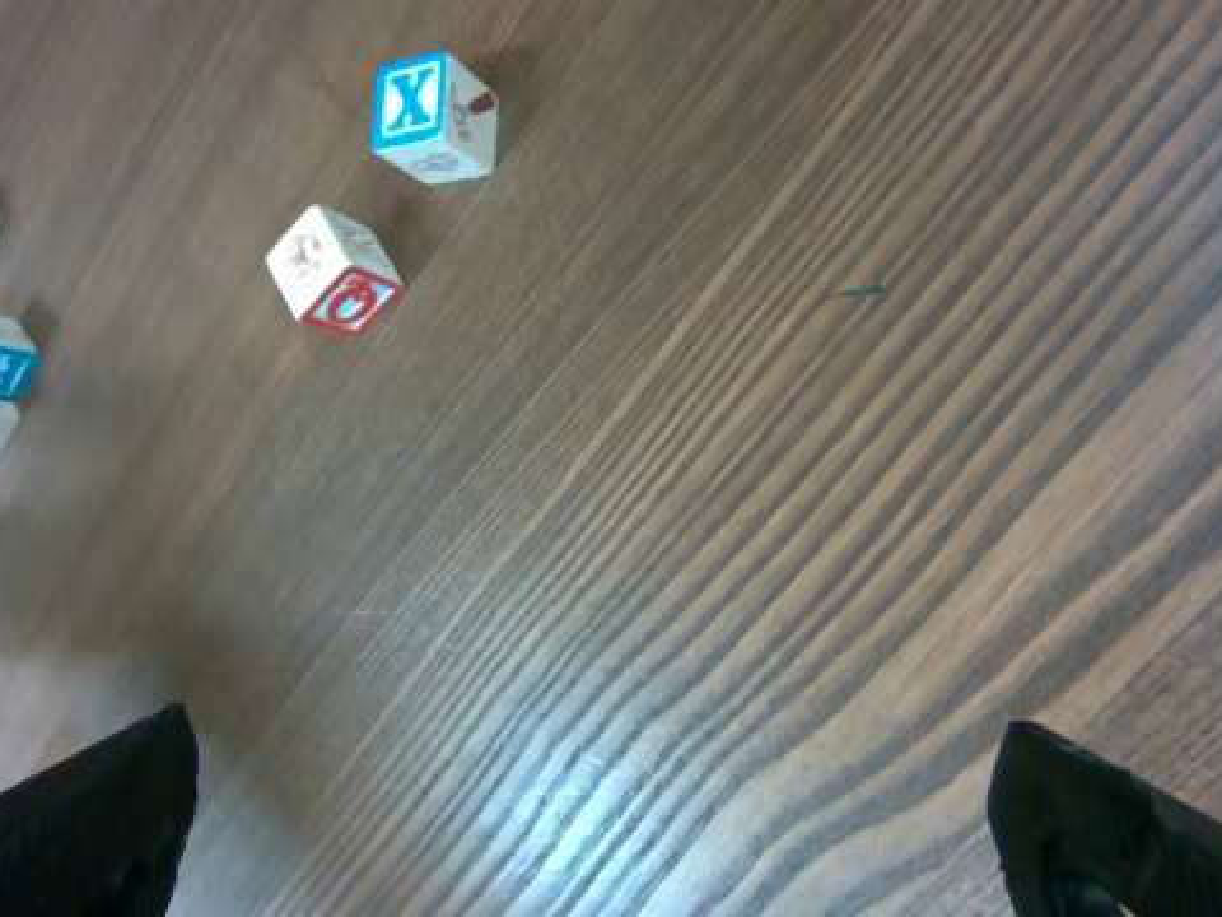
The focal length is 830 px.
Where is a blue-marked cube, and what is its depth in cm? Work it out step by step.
Position in the image: (434, 100)
Opposite edges: (435, 52), (435, 184)
Apparent size = 184 - 52 = 132 px
True size ≈ 4.3 cm
Depth = focal length · true size / apparent size = 830 · 4.3 / 132 = 27.0 cm
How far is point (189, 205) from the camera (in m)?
0.361
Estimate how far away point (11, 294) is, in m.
0.421
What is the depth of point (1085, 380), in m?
0.199
